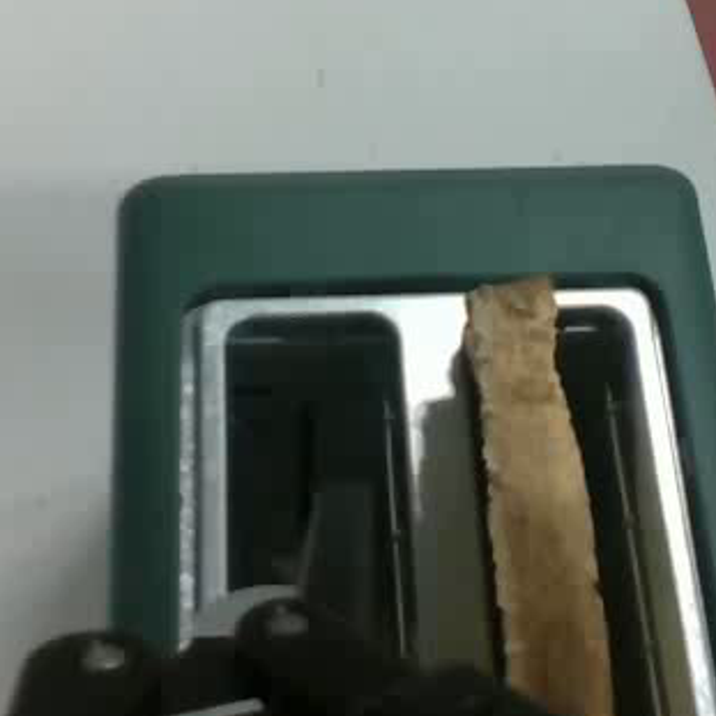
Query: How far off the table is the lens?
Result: About 416 millimeters.
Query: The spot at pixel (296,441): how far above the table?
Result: About 108 millimeters.
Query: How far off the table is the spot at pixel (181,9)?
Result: About 0 millimeters.
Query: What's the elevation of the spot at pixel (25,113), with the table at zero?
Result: About 0 millimeters.
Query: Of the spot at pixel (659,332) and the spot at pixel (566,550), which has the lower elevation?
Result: The spot at pixel (659,332).
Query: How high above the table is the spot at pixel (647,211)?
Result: About 170 millimeters.
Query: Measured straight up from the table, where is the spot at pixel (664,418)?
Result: About 162 millimeters.
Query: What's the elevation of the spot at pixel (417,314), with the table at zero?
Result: About 167 millimeters.
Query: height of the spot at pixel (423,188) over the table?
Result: About 170 millimeters.
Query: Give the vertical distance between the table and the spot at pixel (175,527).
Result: About 158 millimeters.
